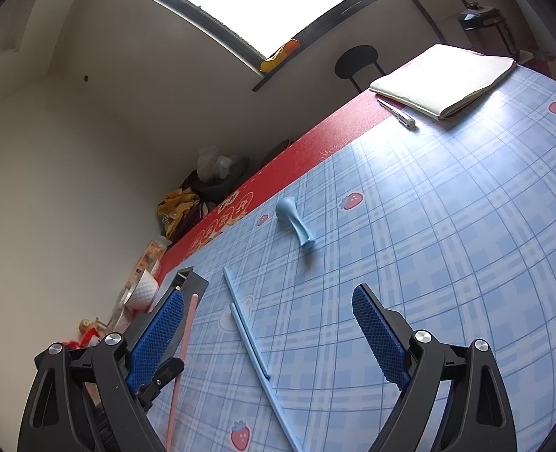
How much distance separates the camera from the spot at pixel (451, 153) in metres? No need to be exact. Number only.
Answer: 0.16
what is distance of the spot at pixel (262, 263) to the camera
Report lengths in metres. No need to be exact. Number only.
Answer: 0.29
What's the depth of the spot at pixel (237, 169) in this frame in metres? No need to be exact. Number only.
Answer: 1.22
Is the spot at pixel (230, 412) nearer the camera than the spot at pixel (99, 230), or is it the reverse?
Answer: spot at pixel (230, 412)
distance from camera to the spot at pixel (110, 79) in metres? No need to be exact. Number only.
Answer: 1.04
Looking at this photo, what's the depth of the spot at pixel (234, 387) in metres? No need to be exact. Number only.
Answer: 0.18
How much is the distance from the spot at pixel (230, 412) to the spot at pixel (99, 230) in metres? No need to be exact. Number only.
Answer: 1.15
